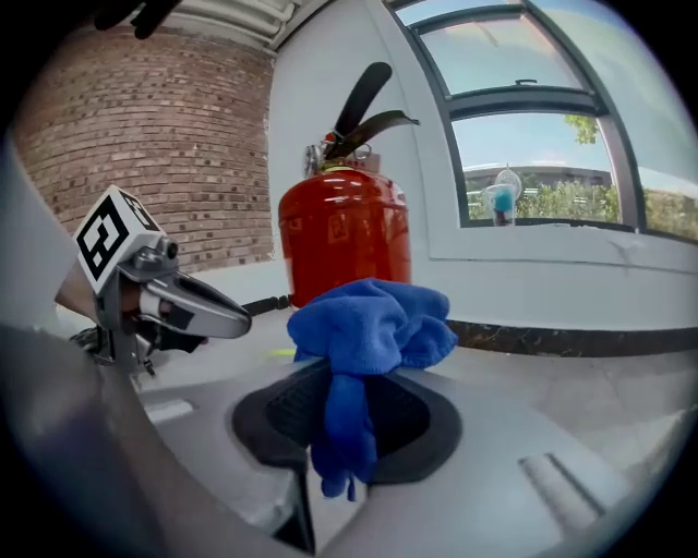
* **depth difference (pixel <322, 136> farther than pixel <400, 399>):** 24.7 inches
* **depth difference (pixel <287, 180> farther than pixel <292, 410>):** 34.4 inches
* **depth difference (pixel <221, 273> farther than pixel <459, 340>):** 15.3 inches
